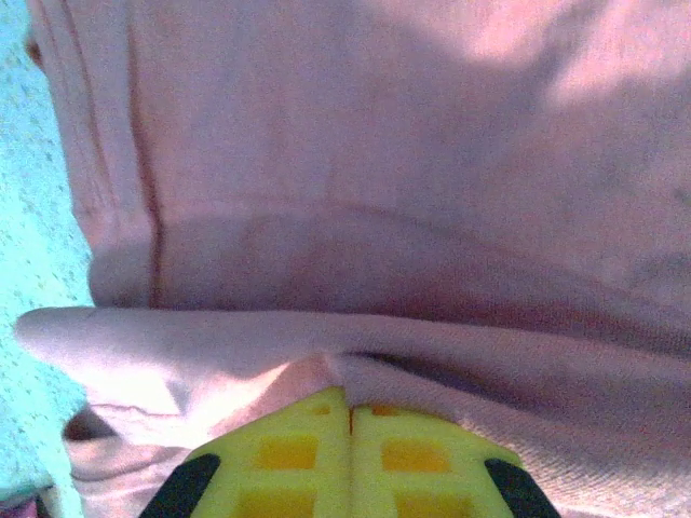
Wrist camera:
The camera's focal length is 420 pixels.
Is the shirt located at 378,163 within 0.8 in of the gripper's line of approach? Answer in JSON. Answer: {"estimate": false}
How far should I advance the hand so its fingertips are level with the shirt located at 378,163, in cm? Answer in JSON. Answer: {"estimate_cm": 5.1}
